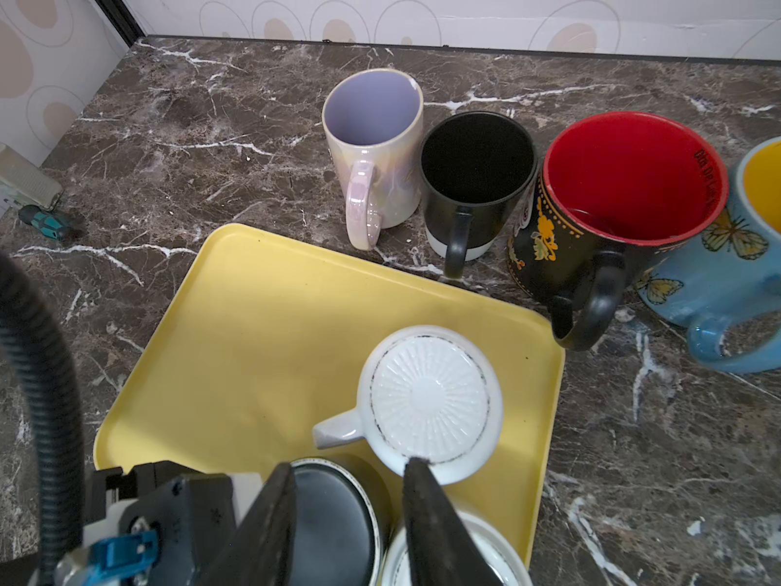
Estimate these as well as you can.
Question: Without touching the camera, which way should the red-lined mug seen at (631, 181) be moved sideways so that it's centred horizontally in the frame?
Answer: Left.

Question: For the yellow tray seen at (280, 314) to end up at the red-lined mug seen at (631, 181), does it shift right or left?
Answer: Right.

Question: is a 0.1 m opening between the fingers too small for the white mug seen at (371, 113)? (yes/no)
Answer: No.

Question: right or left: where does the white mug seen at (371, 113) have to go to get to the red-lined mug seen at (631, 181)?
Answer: Right.

